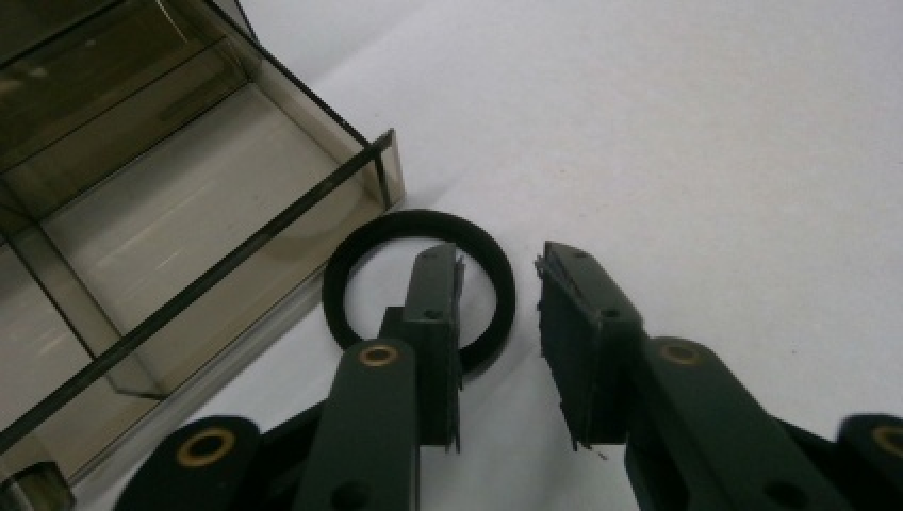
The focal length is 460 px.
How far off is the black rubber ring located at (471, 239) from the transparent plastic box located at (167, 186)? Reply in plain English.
approx 9.0cm
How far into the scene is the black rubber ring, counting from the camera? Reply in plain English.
Depth: 12.5cm.
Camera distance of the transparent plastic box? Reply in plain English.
Depth: 13.3cm.
